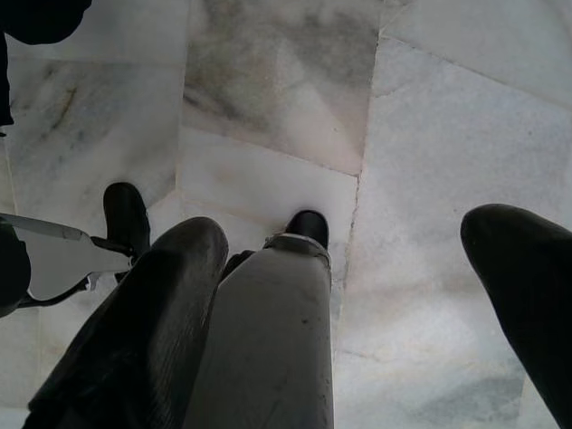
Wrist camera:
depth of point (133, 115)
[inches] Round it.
24 inches
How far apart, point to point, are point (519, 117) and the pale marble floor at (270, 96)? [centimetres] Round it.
39 centimetres
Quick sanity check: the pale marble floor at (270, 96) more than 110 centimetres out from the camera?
no
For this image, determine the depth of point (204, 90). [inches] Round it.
23 inches
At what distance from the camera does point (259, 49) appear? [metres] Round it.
0.58 metres
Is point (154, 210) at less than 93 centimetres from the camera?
yes
